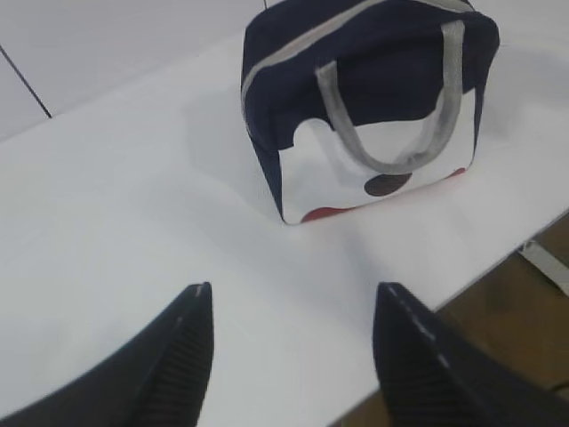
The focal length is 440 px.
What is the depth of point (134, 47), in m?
0.71
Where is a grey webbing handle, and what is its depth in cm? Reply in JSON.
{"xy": [453, 30], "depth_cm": 37.6}
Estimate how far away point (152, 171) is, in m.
0.62
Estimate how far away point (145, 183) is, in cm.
60.5
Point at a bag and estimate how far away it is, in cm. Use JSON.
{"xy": [352, 67], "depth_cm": 37.6}
